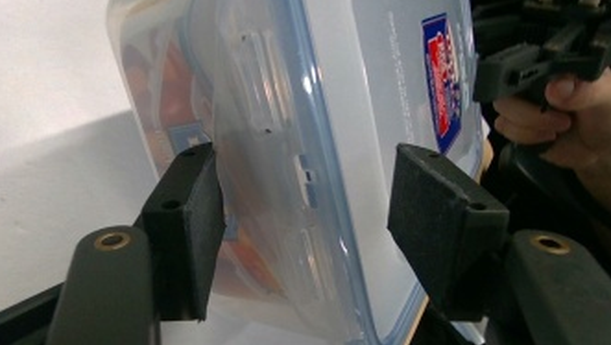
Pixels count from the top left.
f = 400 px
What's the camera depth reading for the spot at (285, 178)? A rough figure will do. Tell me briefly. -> Somewhere near 10 centimetres.
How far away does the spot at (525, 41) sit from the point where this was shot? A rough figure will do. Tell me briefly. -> Close to 28 centimetres.
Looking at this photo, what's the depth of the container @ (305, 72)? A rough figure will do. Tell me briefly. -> Looks like 9 centimetres.
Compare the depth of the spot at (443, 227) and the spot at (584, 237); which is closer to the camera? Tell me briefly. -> It looks like the spot at (443, 227) is nearer.
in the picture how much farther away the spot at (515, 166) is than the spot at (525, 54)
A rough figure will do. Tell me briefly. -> Around 22 centimetres, I think.
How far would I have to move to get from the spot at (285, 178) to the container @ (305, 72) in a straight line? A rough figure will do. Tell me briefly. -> Looks like 3 centimetres.
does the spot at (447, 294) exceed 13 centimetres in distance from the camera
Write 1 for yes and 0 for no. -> 0
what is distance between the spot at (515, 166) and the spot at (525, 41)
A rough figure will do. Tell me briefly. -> roughly 19 centimetres
